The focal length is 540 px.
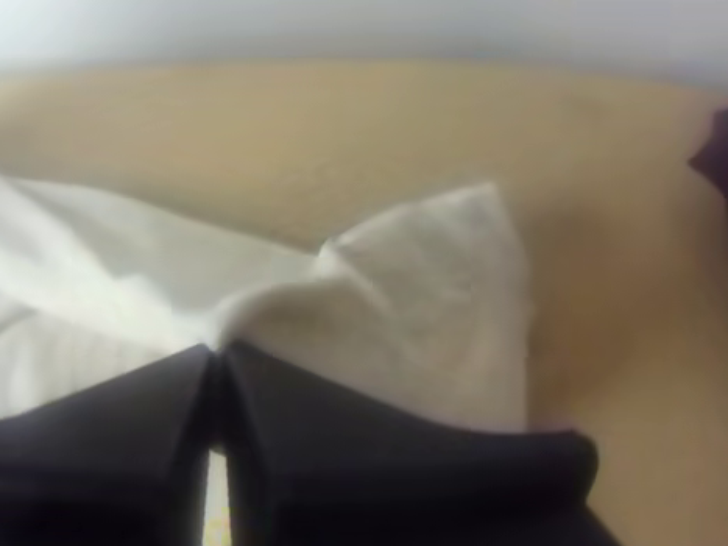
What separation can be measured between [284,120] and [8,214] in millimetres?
198

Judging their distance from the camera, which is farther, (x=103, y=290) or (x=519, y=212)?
(x=519, y=212)

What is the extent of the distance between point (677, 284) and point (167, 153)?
0.343 metres

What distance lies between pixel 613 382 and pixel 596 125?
185 mm

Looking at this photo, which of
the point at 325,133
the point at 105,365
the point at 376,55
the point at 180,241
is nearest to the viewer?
the point at 105,365

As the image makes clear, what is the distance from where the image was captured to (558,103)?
1.165 ft

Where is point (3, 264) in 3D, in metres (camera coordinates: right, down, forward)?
(-0.207, -0.001, 0.261)

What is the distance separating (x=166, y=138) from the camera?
0.364 meters

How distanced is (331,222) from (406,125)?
9.5cm

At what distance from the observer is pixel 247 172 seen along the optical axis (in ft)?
1.104

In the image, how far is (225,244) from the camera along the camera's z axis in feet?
0.920

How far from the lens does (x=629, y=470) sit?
0.214 meters

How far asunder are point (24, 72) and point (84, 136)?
370 millimetres

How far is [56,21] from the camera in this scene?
52.0cm

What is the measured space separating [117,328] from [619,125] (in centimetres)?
34.5

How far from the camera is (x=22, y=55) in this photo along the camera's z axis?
571mm

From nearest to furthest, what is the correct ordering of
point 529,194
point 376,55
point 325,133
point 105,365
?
point 105,365
point 529,194
point 325,133
point 376,55

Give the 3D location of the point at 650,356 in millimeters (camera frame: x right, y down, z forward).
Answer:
(149, 45, 244)

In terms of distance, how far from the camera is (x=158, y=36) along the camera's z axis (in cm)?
52.6

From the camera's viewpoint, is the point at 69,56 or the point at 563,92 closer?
the point at 563,92

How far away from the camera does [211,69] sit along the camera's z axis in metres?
0.413

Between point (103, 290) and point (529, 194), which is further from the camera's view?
point (529, 194)

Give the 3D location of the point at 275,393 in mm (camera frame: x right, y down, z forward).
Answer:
(-11, 16, 70)
